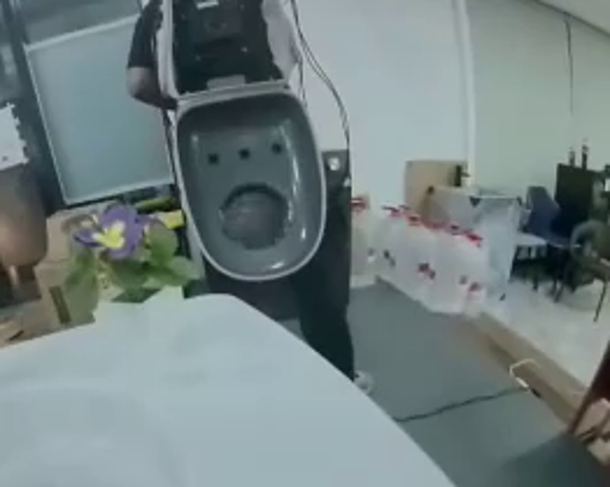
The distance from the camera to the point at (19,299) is 228.7 centimeters.
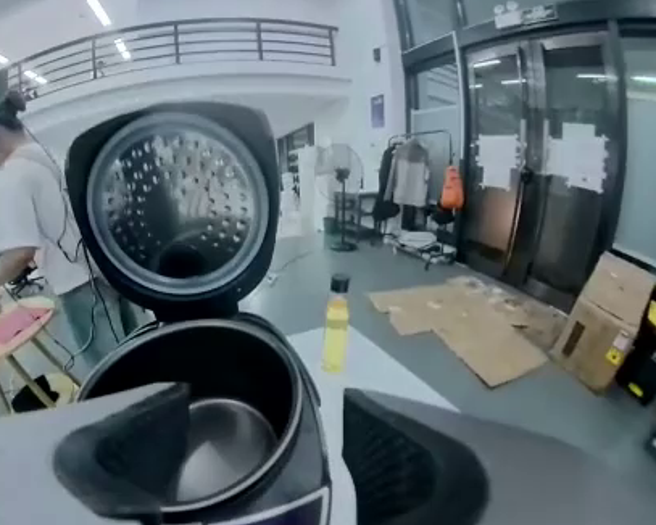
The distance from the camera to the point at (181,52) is 245.3 centimeters.
